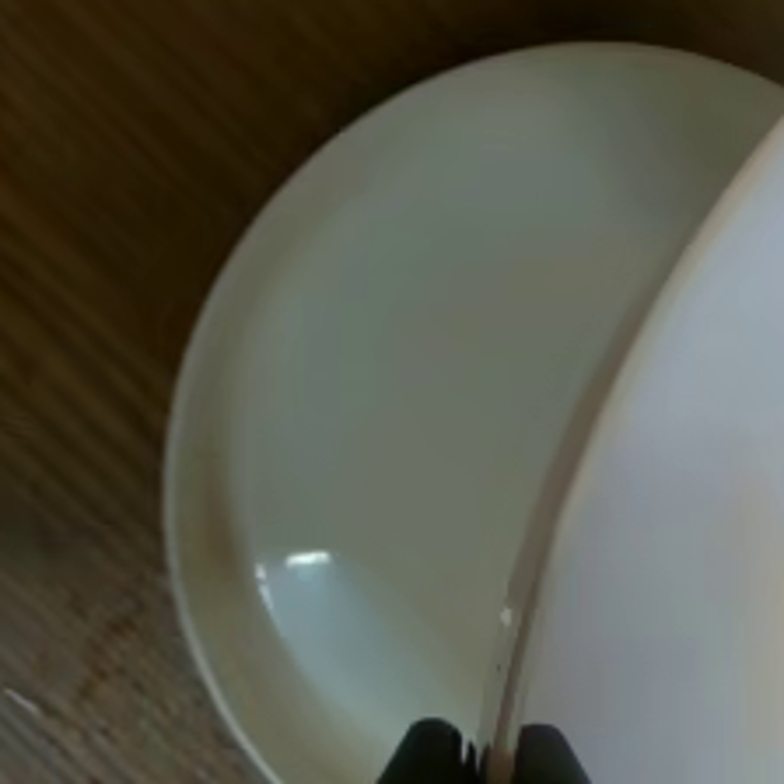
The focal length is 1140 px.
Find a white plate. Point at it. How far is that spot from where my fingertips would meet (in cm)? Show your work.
Where the fingertips would meet: at (474, 777), depth: about 9.5 cm
White plate: at (446, 271), depth: about 25.3 cm
Forward = object depth - fingertip depth = 25.3 - 9.5 = 15.8 cm
Right of the fingertips: about -0.8 cm
Down from the fingertips: about -5.7 cm
Total distance = sqrt(forward^2 + right^2 + down^2) = sqrt(15.8^2 + (-0.8)^2 + (-5.7)^2) = 16.8 cm
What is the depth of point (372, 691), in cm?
25.6
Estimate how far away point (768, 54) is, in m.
0.267
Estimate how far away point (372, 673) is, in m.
0.256
